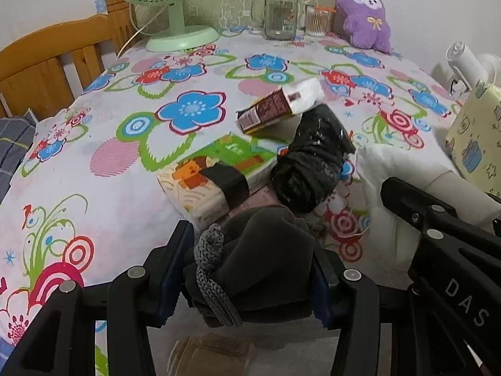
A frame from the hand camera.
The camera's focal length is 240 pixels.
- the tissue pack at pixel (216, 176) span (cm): 7.0
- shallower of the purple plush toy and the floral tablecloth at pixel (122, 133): floral tablecloth
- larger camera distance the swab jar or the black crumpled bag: swab jar
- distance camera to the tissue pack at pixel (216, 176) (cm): 15.0
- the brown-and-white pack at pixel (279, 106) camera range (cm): 17.9
